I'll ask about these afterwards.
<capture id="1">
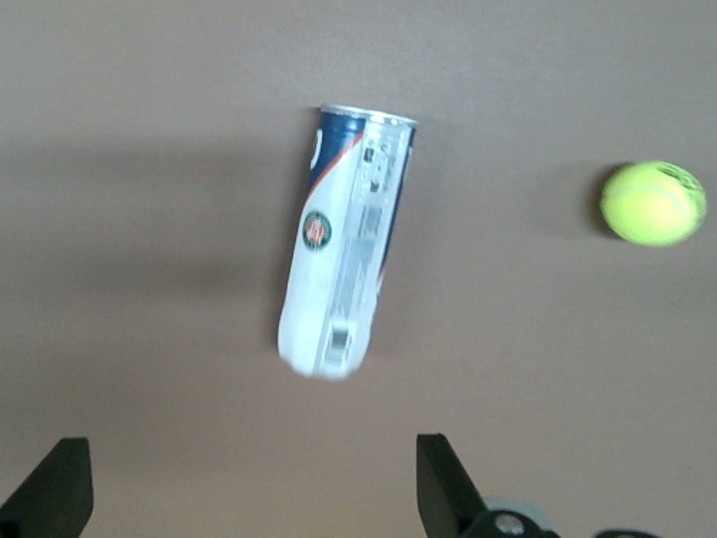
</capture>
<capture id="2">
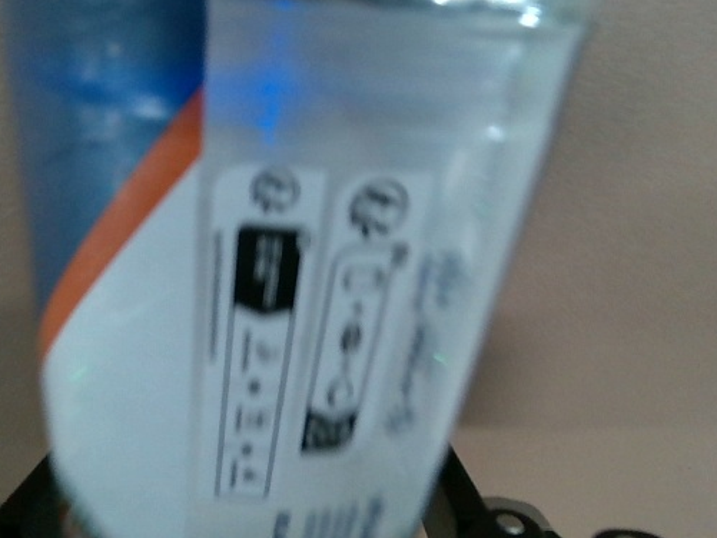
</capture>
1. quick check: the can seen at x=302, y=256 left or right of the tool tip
Right.
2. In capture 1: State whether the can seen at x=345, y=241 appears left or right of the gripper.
Right.
